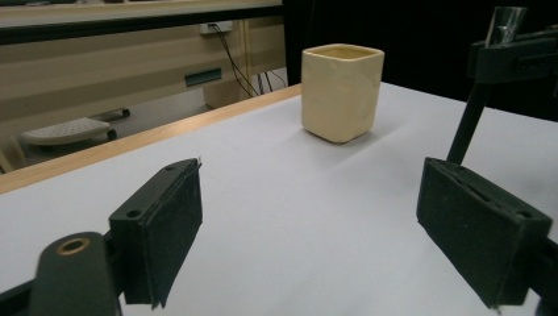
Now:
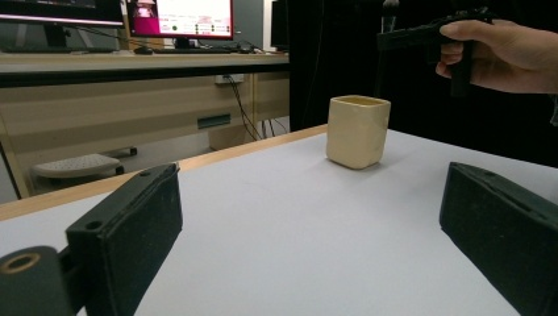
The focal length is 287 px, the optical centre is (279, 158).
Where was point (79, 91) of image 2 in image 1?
[44, 50]
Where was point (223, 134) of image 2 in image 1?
[217, 91]
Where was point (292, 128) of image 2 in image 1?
[290, 81]
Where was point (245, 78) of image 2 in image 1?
[234, 26]
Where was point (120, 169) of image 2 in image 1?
[112, 133]
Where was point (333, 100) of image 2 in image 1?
[306, 53]
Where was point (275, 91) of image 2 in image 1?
[269, 39]
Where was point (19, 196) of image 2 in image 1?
[1, 168]
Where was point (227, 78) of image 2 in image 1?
[212, 27]
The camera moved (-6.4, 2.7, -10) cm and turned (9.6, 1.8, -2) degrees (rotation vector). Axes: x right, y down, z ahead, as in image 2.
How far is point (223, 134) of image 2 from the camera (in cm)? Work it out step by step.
In image 1: (217, 91)
Lens distortion: small
With the camera's turn undone = (217, 91) rotated by (-9.6, -1.8, 2) degrees = (211, 138)
Parallax in x = 211 - 223 = -12 px
Pixels from centre = 211 - 279 = -68 px
Depth = (focal length * move right - pixels from centre * move ahead) / parallax = (287 * (-6.4) - (-68) * (-10)) / (-12) = (-1836.8 - 680) / (-12) = -2516.8 / (-12) = 209.7 cm
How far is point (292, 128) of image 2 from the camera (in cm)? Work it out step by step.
In image 1: (290, 81)
Lens distortion: small
With the camera's turn undone = (290, 81) rotated by (-9.6, -1.8, 2) degrees = (283, 131)
Parallax in x = 283 - 292 = -9 px, too small to triangulate
Depth by eye ~ 168.2 cm
